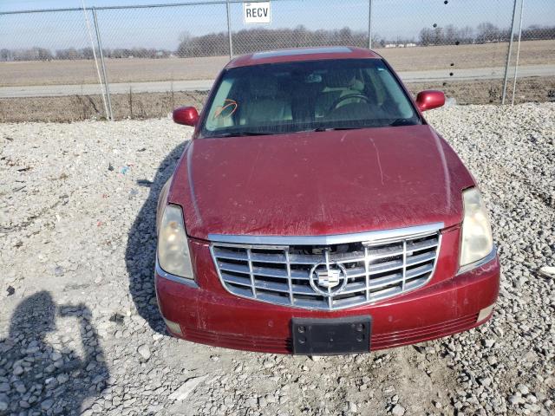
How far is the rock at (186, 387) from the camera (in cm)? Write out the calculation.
Opposite edges: (174, 400), (204, 375)
Physical size ~ 21.5 cm
Apparent size = sqrt((204 - 174)**2 + (400 - 375)**2) = 39 px
Focal length ~ 440 px
Depth = focal length * physical size / apparent size = 440 * 21.5 / 39 = 242.6 cm
